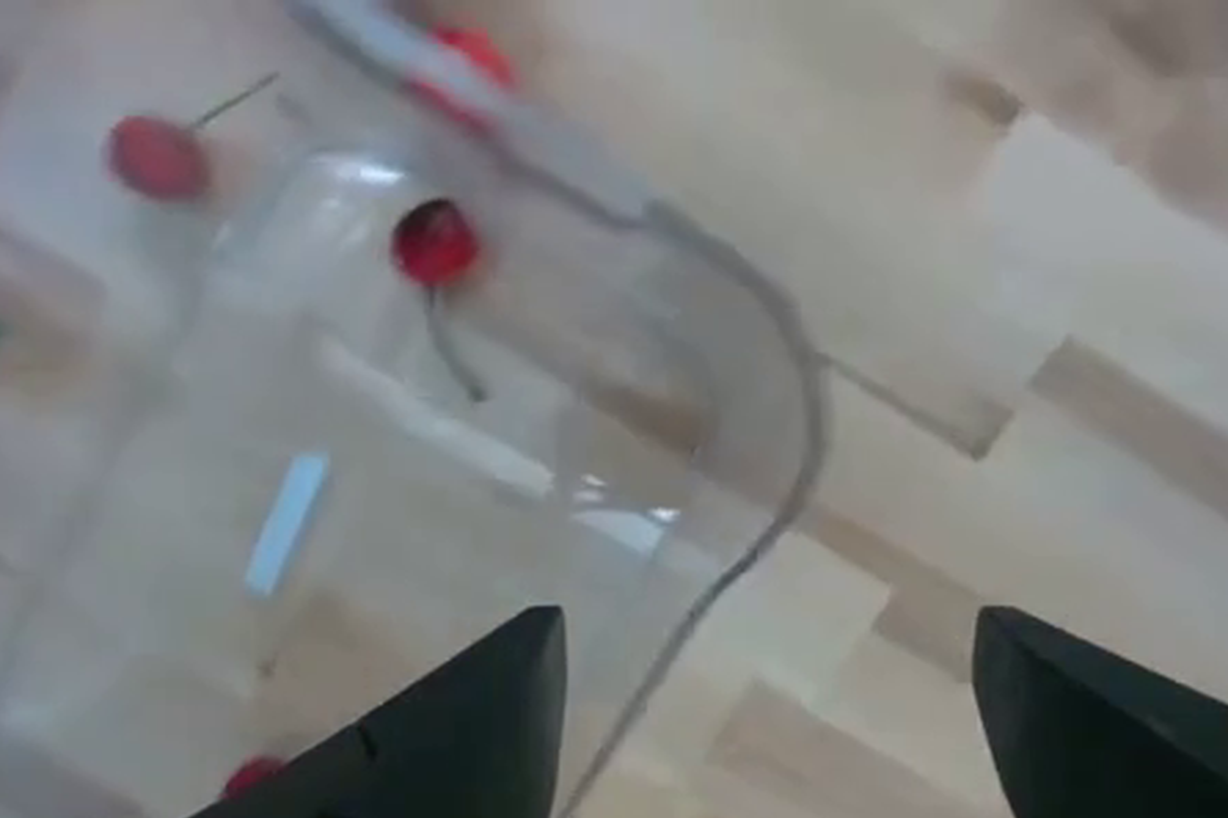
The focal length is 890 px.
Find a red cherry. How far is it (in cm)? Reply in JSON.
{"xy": [158, 163], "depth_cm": 23.6}
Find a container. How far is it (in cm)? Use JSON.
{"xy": [227, 464], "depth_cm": 25.6}
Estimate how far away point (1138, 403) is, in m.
0.25
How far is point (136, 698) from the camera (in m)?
0.27
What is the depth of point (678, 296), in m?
0.25
